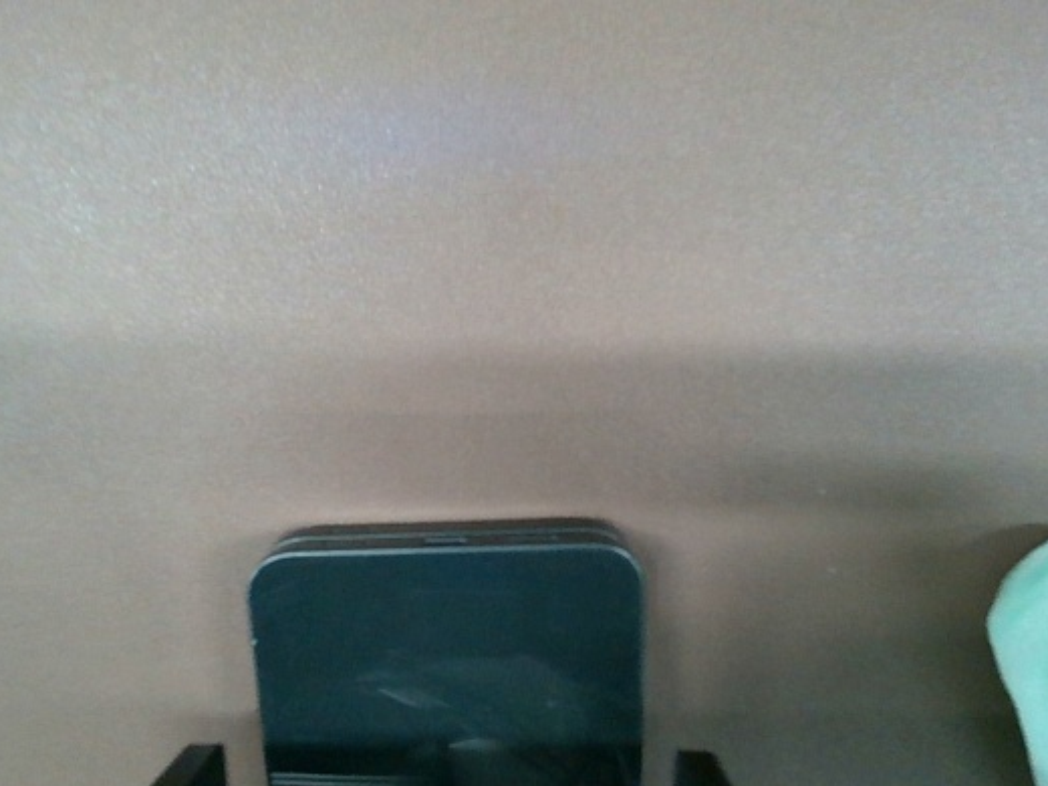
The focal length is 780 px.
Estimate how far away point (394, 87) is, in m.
0.14
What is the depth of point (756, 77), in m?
0.14
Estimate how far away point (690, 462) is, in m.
0.15
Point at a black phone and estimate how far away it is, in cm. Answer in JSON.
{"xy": [450, 686], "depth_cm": 14.5}
